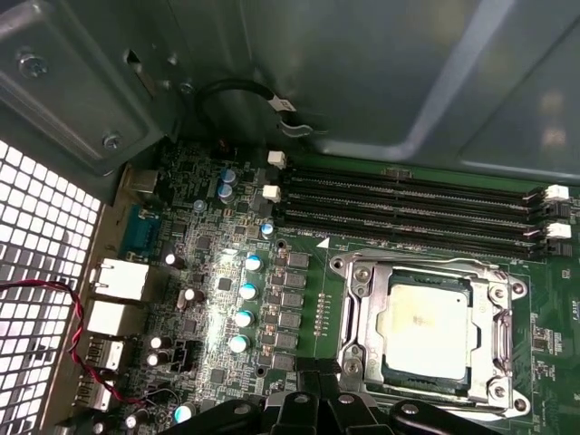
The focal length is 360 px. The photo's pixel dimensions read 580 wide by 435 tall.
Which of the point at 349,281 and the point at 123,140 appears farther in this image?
the point at 349,281

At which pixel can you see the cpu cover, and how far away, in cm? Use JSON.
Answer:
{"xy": [497, 338], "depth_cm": 17.5}

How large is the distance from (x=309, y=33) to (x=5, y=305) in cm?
14.6

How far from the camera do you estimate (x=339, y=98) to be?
16.7 cm

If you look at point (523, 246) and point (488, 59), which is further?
point (523, 246)

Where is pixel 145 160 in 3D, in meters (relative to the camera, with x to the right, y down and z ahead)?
(-0.081, -0.034, 0.199)

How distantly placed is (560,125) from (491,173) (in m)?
0.05

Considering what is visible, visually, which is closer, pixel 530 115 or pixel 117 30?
pixel 117 30

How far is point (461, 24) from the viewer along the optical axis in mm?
117

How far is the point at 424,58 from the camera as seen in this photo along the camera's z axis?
13.5 centimetres

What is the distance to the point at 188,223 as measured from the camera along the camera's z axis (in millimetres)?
204

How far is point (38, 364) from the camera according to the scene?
0.467ft

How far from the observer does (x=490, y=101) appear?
147 millimetres

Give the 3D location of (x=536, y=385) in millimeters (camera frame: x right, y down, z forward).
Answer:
(121, 80, 173)

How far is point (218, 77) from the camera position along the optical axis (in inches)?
6.32

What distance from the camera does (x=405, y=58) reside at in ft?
0.45

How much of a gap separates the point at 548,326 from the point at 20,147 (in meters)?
0.24

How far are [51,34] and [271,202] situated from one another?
119mm
